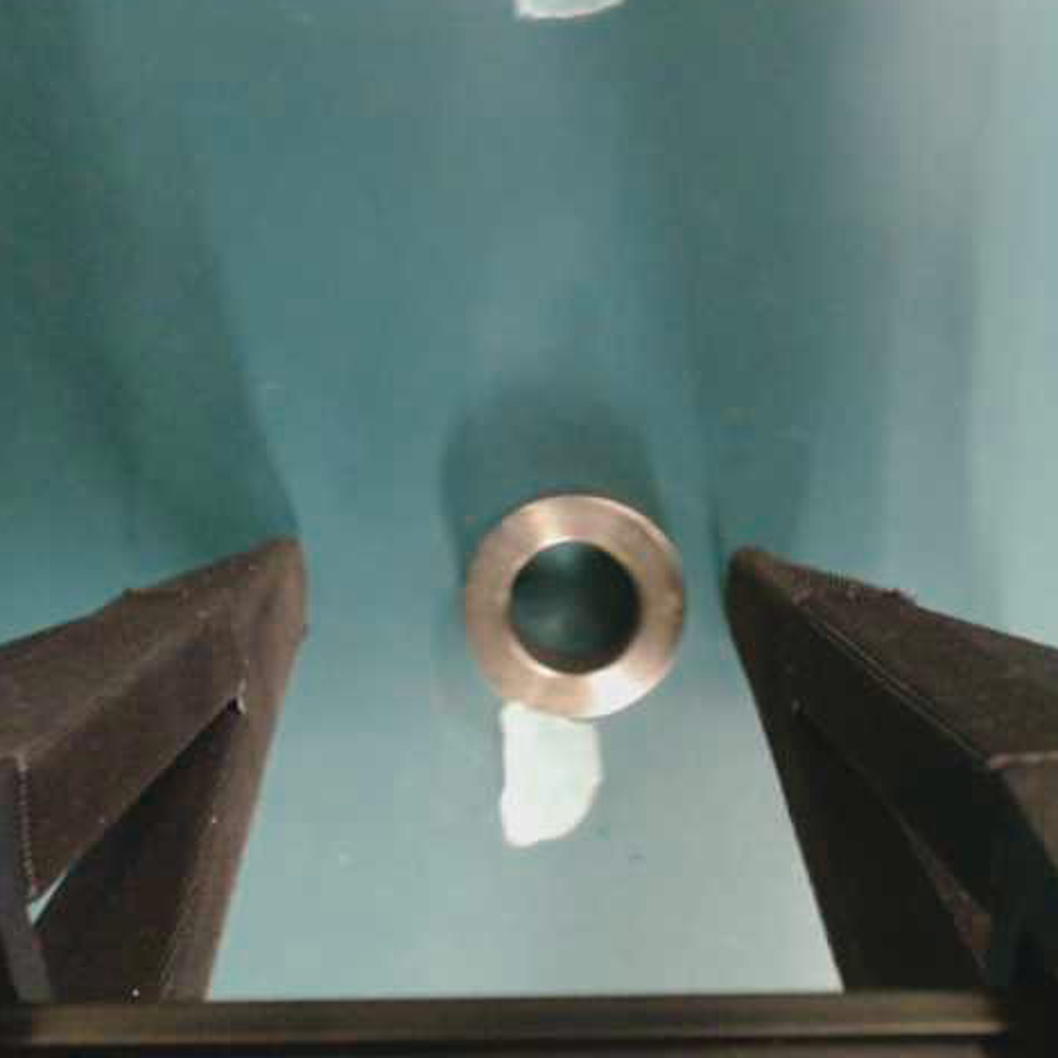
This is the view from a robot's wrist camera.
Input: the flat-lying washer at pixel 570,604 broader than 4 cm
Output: Nope.
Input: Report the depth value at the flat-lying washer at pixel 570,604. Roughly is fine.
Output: 17 cm.
